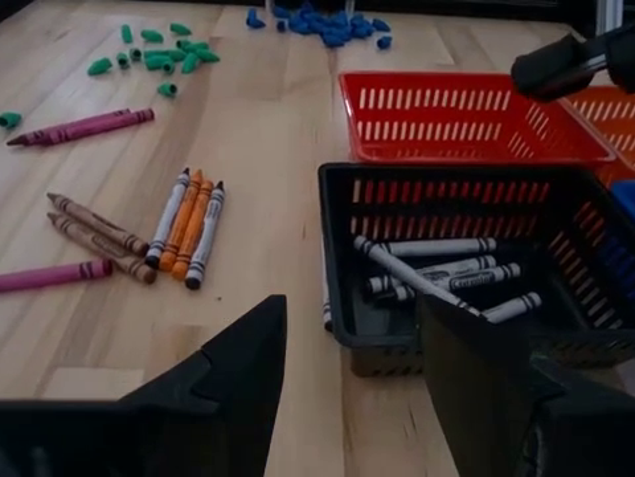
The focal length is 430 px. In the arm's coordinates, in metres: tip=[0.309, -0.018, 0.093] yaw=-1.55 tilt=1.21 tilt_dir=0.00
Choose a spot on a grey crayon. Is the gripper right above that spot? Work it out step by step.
Grey crayon: at (195, 273)
Spot straight below the gripper: (335, 473)
Offset right in the picture ≈ -0.075 m
Offset up in the picture ≈ 0.096 m
Picture right, in the arm's axes = (cos(yaw), sin(yaw)) = (cos(-1.55), sin(-1.55)) = (0.021, -1.000)
Picture up, in the arm's axes = (-sin(yaw), cos(yaw)) = (1.000, 0.021)
Move = offset right · picture right + offset up · picture up = -0.075 · (0.021, -1.000) + 0.096 · (1.000, 0.021) = (0.094, 0.077) m
New position = tip + move = (0.309, -0.018) + (0.094, 0.077) = (0.403, 0.059) m
Distance to move = √(0.094² + 0.077²) = 0.122 m
Lined up (within 0.02 m)? 0.122 ≥ 0.02, so no
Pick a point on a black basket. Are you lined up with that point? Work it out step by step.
Black basket: at (618, 306)
Spot straight below the gripper: (335, 473)
Offset right in the picture ≈ 0.141 m
Offset up in the picture ≈ 0.068 m
Picture right, in the arm's axes = (cos(yaw), sin(yaw)) = (cos(-1.55), sin(-1.55)) = (0.021, -1.000)
Picture up, in the arm's axes = (-sin(yaw), cos(yaw)) = (1.000, 0.021)
Move = offset right · picture right + offset up · picture up = 0.141 · (0.021, -1.000) + 0.068 · (1.000, 0.021) = (0.071, -0.140) m
New position = tip + move = (0.309, -0.018) + (0.071, -0.140) = (0.380, -0.158) m
Distance to move = √(0.071² + (-0.140)²) = 0.157 m
Lined up (within 0.02 m)? 0.157 ≥ 0.02, so no
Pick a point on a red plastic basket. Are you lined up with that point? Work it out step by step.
Red plastic basket: at (427, 118)
Spot straight below the gripper: (335, 473)
Offset right in the picture ≈ 0.076 m
Offset up in the picture ≈ 0.242 m
Picture right, in the arm's axes = (cos(yaw), sin(yaw)) = (cos(-1.55), sin(-1.55)) = (0.021, -1.000)
Picture up, in the arm's axes = (-sin(yaw), cos(yaw)) = (1.000, 0.021)
Move = offset right · picture right + offset up · picture up = 0.076 · (0.021, -1.000) + 0.242 · (1.000, 0.021) = (0.244, -0.071) m
New position = tip + move = (0.309, -0.018) + (0.244, -0.071) = (0.553, -0.089) m
Distance to move = √(0.244² + (-0.071)²) = 0.254 m
Lined up (within 0.02 m)? 0.254 ≥ 0.02, so no
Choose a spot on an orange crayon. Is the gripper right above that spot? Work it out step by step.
Orange crayon: at (195, 223)
Spot straight below the gripper: (335, 473)
Offset right in the picture ≈ -0.083 m
Offset up in the picture ≈ 0.137 m
Picture right, in the arm's axes = (cos(yaw), sin(yaw)) = (cos(-1.55), sin(-1.55)) = (0.021, -1.000)
Picture up, in the arm's axes = (-sin(yaw), cos(yaw)) = (1.000, 0.021)
Move = offset right · picture right + offset up · picture up = -0.083 · (0.021, -1.000) + 0.137 · (1.000, 0.021) = (0.135, 0.086) m
New position = tip + move = (0.309, -0.018) + (0.135, 0.086) = (0.444, 0.068) m
Distance to move = √(0.135² + 0.086²) = 0.160 m
Lined up (within 0.02 m)? 0.160 ≥ 0.02, so no
